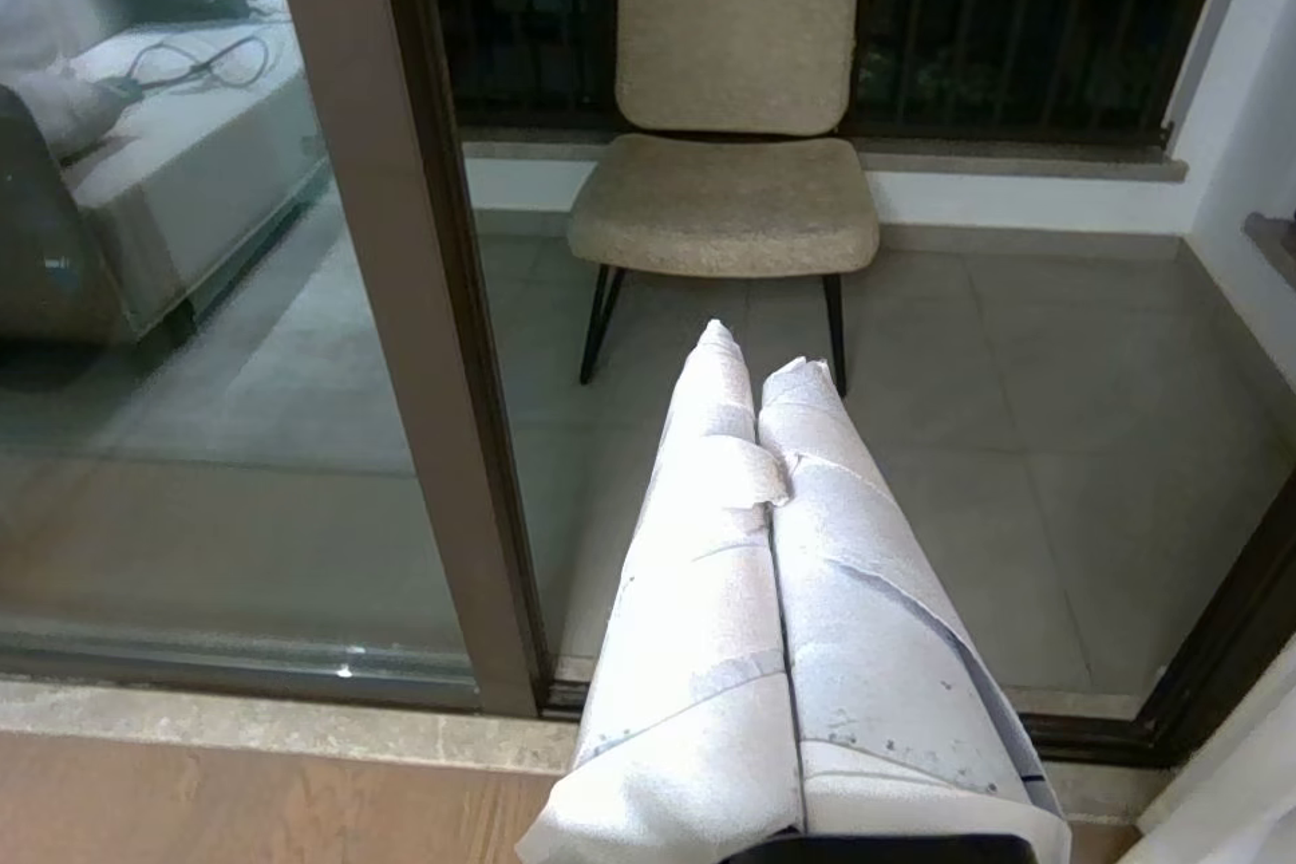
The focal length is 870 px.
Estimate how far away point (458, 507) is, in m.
1.02
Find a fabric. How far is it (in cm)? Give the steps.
Pixel: (734, 31)
Endpoints: (617, 46), (852, 52)
Size in the image = sqrt((852 - 617)^2 + (52 - 46)^2) = 235 px
True size ≈ 53.5 cm
Depth = focal length * true size / size in the image = 870 * 53.5 / 235 = 198.1 cm
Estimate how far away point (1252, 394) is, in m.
1.85
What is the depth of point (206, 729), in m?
1.27
